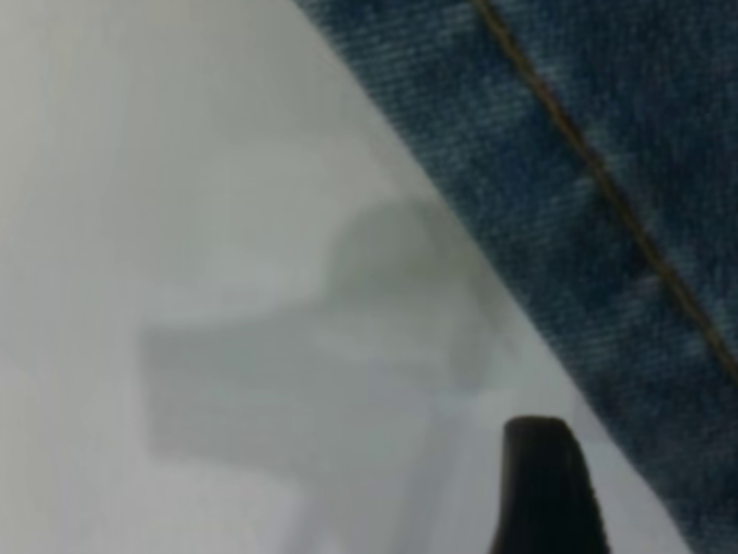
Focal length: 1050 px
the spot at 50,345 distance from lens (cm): 14.7
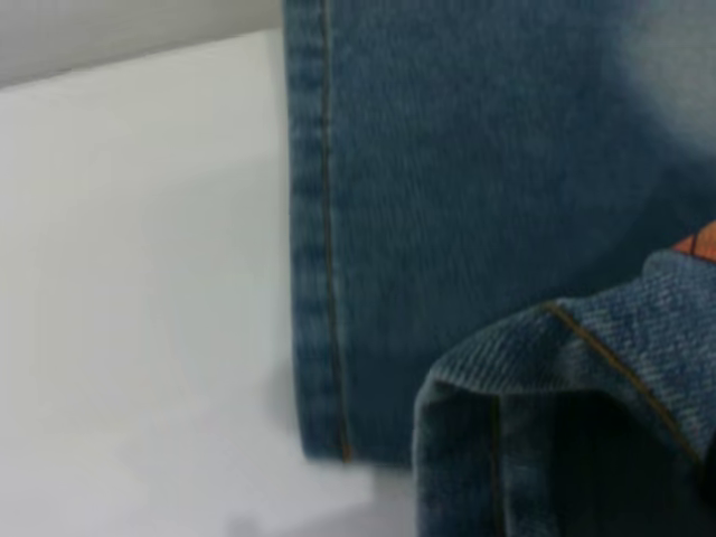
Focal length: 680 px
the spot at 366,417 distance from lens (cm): 23.2
